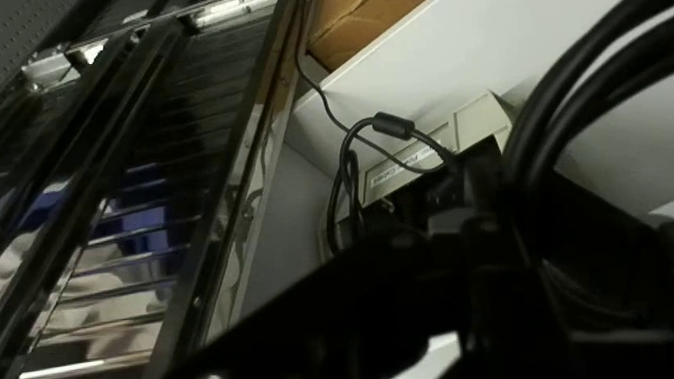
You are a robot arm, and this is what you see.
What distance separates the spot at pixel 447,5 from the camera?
0.51 m
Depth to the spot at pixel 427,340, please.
0.12 m
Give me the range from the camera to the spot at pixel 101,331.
0.44 m
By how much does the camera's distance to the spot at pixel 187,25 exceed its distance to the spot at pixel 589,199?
0.69 m
